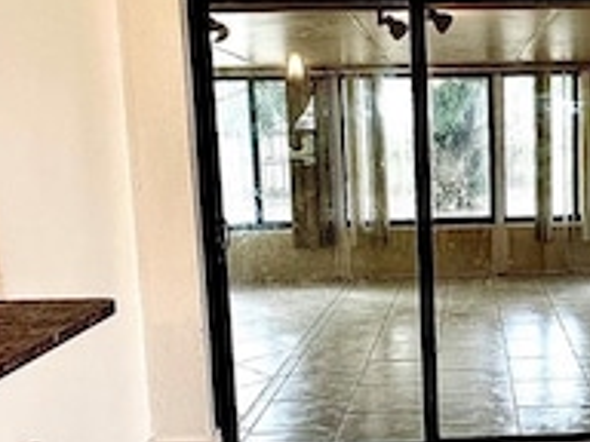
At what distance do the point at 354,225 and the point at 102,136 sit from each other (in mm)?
1125

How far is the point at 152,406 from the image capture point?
337 centimetres

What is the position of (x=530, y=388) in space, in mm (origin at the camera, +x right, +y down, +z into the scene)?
(1151, 819, 3613)

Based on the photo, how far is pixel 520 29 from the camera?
3.19m

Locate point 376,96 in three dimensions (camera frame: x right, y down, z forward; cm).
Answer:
(36, -51, 321)

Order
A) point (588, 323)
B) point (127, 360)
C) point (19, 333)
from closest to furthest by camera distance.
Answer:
point (19, 333)
point (127, 360)
point (588, 323)

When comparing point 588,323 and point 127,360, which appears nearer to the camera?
point 127,360

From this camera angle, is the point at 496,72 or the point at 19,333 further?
the point at 496,72

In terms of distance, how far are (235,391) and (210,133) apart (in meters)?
1.09

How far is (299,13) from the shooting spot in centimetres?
317

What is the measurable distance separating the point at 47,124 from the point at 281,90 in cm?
100

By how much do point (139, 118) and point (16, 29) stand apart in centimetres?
74

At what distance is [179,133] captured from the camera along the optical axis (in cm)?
321

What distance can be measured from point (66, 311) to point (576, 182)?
7.61 ft

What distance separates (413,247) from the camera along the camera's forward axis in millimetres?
3231

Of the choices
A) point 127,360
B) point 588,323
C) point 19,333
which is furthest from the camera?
point 588,323

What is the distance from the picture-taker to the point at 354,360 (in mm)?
4096

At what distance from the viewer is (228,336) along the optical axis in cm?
340

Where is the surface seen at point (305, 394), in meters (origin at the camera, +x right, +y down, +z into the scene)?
(0.10, 0.83, 3.83)

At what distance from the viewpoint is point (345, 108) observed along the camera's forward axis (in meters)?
3.29

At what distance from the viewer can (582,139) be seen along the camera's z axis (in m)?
3.35

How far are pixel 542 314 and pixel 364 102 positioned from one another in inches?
77.5

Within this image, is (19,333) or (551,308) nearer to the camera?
(19,333)
